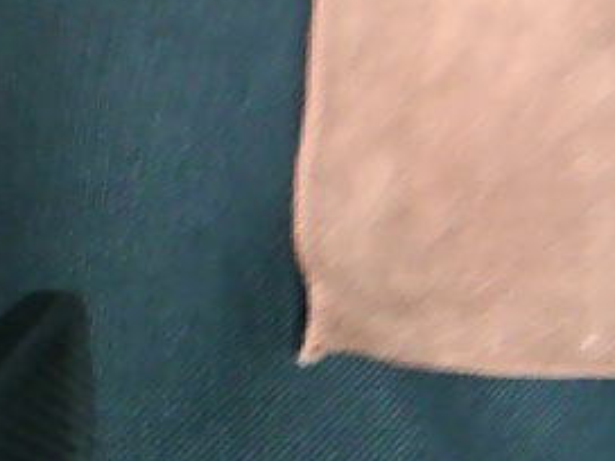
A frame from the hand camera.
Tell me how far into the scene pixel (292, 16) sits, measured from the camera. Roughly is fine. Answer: 0.29m
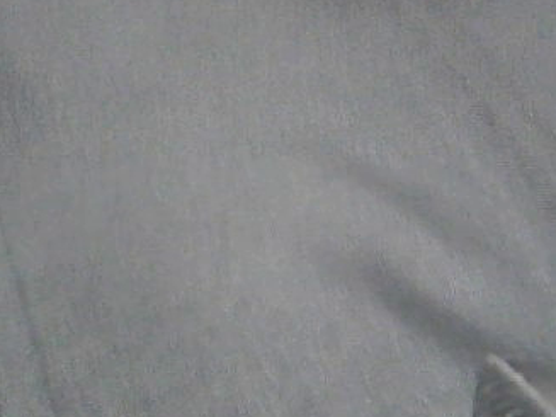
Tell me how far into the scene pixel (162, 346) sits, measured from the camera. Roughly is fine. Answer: 0.39m
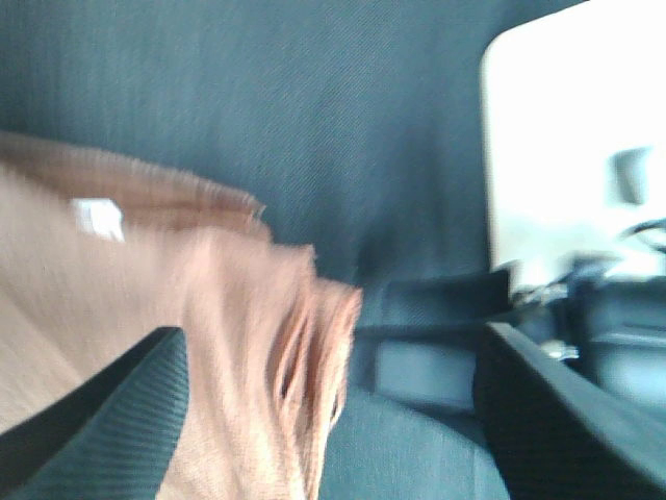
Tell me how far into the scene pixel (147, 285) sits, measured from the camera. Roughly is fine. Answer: 0.23m
